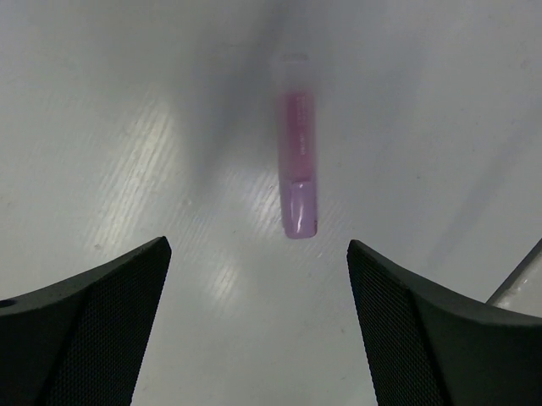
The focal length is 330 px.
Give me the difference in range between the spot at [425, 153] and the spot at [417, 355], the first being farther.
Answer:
6.1 inches
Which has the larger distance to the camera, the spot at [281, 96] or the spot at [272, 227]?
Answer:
The spot at [272, 227]
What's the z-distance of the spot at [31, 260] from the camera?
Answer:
9.0 inches
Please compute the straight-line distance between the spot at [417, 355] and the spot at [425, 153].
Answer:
7.3 inches
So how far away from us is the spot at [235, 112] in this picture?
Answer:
8.1 inches
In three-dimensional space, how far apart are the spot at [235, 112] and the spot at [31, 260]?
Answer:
6.9 inches
